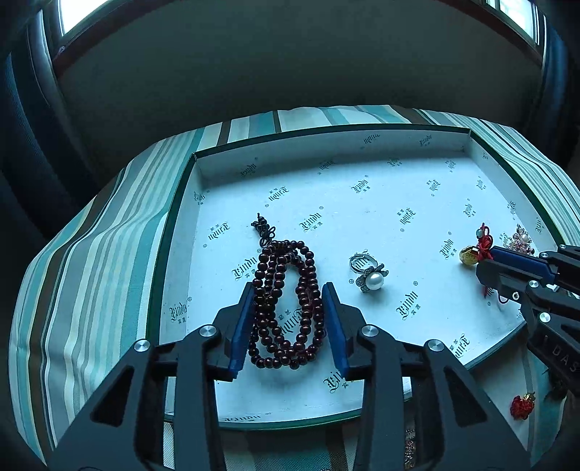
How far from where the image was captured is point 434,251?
138 millimetres

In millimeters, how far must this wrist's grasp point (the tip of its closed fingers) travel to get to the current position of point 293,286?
7

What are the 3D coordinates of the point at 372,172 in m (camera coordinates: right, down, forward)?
(0.080, -0.059, 0.196)

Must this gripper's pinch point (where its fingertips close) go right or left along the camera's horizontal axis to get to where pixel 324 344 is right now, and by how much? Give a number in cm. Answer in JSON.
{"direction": "right", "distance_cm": 2.0}

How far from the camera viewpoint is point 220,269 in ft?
0.491

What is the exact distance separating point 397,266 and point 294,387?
9.9 cm

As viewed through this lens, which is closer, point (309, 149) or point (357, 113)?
point (309, 149)

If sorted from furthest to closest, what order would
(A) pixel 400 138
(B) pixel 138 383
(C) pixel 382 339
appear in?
(A) pixel 400 138 → (C) pixel 382 339 → (B) pixel 138 383

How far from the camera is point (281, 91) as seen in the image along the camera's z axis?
0.504 meters

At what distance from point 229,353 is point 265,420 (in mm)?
60

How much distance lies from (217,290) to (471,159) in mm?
318

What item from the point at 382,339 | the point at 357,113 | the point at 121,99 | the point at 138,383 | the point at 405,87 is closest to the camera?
the point at 138,383

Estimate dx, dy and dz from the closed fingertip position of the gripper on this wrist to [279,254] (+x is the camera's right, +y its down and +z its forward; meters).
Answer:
(-0.006, -0.022, 0.010)

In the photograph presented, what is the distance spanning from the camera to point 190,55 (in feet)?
1.237

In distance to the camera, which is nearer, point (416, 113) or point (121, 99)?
point (416, 113)

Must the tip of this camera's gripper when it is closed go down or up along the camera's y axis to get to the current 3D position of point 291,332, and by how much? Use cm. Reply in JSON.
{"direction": "down", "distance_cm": 2.1}

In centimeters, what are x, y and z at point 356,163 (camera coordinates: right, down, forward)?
(6.7, -7.0, 20.7)

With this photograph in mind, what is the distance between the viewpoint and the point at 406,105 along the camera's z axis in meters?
0.551

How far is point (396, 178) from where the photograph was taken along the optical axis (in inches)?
7.43

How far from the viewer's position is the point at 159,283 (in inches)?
4.45

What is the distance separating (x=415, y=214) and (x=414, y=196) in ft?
0.071

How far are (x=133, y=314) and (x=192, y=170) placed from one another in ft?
0.448

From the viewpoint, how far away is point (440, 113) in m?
0.334

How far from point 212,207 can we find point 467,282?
0.711ft

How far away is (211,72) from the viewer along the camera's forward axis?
42.9 cm

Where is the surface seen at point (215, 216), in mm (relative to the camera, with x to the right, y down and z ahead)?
(-63, -15, 182)

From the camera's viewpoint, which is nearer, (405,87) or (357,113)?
(357,113)
